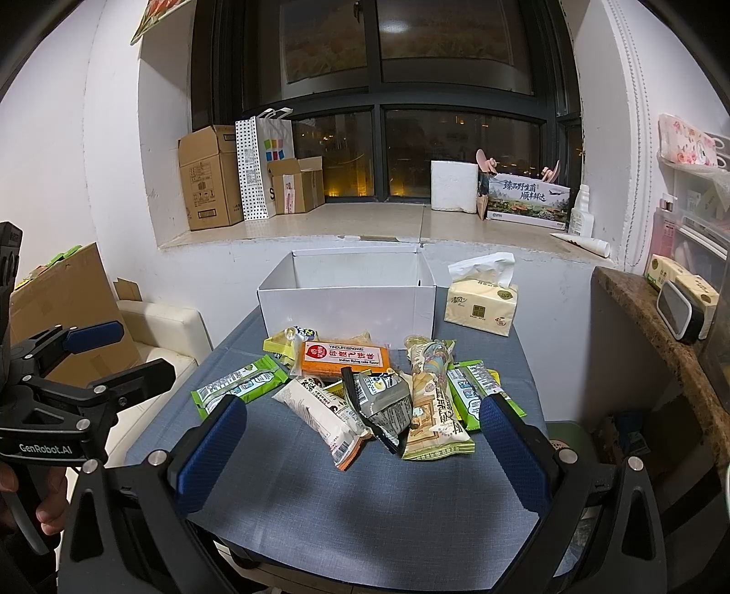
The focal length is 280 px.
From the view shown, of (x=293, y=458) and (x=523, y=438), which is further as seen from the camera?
(x=293, y=458)

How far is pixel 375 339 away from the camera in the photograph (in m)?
0.467

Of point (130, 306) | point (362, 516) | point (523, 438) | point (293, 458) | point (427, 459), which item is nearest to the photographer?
point (523, 438)

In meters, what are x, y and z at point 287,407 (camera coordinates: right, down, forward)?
(-0.102, 0.129, 0.375)

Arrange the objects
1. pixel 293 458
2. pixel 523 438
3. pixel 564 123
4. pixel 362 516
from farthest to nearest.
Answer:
pixel 564 123, pixel 293 458, pixel 362 516, pixel 523 438

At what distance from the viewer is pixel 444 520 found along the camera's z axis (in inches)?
8.80

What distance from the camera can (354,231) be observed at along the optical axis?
2.265ft

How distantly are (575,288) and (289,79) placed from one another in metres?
1.370

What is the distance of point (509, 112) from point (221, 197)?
1136mm

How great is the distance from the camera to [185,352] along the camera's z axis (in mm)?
901

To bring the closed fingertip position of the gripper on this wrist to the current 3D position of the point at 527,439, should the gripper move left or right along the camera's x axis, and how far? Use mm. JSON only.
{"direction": "right", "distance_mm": 54}

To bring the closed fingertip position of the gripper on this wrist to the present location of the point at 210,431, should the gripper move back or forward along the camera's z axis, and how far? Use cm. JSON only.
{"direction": "back", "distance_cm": 4.8}

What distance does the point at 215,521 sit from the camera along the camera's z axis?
0.718 feet

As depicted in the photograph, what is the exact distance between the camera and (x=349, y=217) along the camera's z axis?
2.746 feet

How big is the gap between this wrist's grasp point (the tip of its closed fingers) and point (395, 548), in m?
0.205

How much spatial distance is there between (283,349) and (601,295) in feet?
2.524

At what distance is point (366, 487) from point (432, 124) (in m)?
1.169

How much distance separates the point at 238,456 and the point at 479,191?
3.156 ft

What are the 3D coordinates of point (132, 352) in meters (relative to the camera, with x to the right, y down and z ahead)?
(-0.813, 0.130, 0.759)

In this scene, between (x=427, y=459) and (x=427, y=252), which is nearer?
(x=427, y=459)

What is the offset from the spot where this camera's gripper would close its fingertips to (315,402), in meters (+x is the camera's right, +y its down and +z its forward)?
(-0.053, 0.065, 0.188)

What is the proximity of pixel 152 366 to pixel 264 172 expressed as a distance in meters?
0.970

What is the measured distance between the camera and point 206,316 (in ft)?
3.002

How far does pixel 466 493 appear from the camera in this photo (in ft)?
0.811

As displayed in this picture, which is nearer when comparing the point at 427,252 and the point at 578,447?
the point at 427,252

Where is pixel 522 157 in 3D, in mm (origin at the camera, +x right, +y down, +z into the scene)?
(658, -643, 864)

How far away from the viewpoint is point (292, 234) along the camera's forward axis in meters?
0.700
